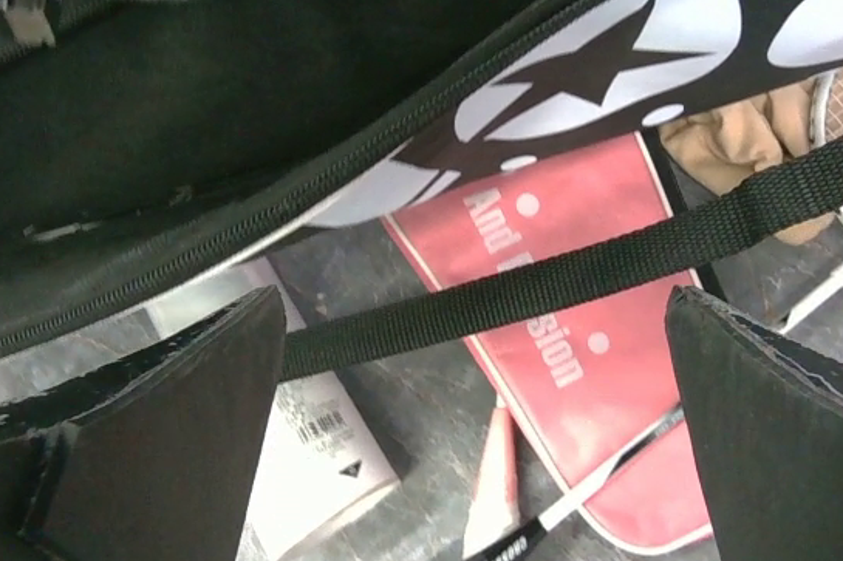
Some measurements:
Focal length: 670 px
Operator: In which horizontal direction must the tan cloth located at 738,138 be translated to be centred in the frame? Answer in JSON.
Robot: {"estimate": "left"}
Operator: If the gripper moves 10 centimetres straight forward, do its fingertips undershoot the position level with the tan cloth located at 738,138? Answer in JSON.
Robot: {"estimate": true}
